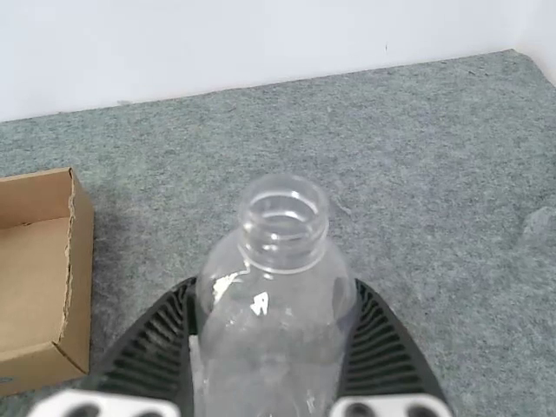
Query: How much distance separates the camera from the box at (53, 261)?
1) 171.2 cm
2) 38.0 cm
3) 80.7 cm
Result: 2
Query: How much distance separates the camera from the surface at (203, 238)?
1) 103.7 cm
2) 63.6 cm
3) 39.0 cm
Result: 3
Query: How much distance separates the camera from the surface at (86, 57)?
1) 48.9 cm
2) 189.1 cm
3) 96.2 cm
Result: 1
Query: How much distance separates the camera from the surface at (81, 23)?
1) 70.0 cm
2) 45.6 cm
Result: 2
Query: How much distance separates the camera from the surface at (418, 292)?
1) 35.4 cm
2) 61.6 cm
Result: 1
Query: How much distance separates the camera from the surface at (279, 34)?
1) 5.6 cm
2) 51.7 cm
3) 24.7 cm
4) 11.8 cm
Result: 2
